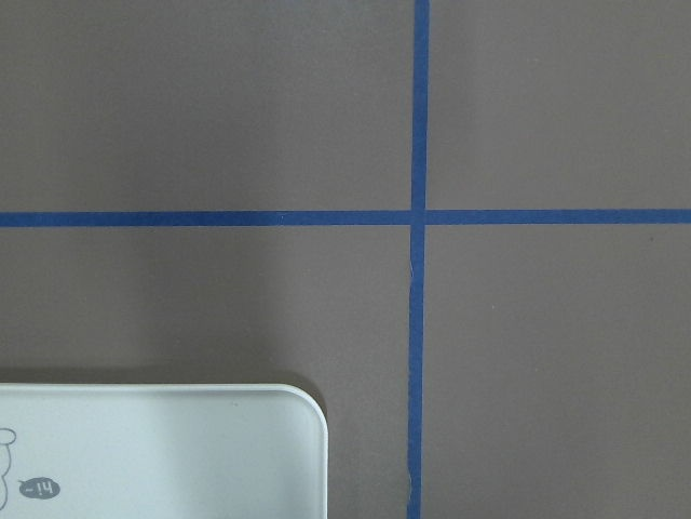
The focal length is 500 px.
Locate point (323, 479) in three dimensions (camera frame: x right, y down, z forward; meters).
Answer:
(-0.016, 0.157, 0.352)

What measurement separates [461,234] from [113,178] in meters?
0.24

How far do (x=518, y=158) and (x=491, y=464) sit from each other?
218 millimetres

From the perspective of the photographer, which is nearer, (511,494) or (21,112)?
(21,112)

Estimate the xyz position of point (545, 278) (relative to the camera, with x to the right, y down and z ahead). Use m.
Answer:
(0.139, 0.014, 0.347)

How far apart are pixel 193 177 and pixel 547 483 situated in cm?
33.3

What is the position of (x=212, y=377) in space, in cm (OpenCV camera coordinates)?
(-9.4, 8.4, 34.9)

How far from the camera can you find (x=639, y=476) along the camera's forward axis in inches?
14.29

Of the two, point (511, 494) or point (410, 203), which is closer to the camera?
point (410, 203)

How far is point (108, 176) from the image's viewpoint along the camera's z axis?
0.33 meters

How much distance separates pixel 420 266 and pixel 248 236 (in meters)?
0.12

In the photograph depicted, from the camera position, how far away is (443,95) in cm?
33.3

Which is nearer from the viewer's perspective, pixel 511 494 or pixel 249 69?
pixel 249 69

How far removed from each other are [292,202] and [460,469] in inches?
8.89

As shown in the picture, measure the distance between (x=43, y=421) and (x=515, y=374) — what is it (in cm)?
33.3

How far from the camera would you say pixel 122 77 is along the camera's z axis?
32.8 centimetres

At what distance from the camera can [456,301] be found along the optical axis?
34.8 cm

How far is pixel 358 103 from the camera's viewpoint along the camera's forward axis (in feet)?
1.09

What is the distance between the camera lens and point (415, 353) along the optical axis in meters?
0.35

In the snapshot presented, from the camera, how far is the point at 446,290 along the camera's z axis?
347 mm

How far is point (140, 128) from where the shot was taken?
331mm
